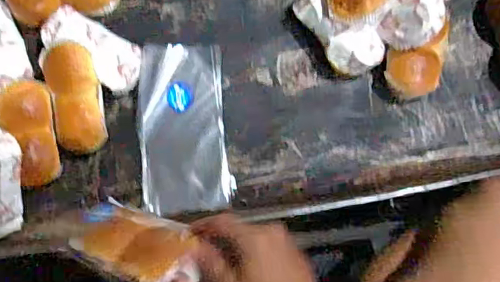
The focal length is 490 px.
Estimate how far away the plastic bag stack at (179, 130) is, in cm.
65.0
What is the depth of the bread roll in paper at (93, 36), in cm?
64.9
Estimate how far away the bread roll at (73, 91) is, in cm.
61.7
